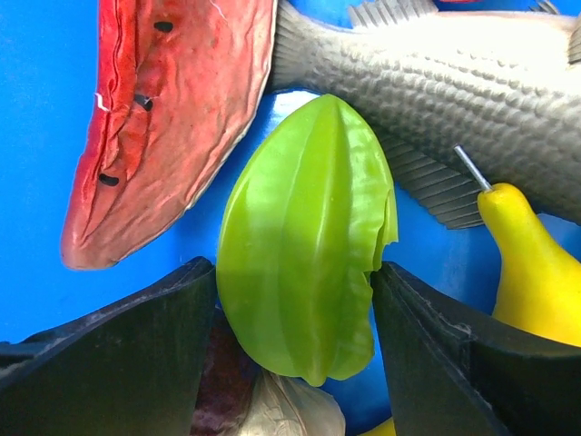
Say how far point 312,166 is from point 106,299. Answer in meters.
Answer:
0.136 m.
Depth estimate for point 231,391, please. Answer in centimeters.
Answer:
14.0 cm.
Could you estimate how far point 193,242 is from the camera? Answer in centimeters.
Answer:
17.5 cm.
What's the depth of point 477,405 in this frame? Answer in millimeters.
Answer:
62 mm.
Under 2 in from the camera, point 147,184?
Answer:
No.
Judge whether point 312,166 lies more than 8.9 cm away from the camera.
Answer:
Yes.
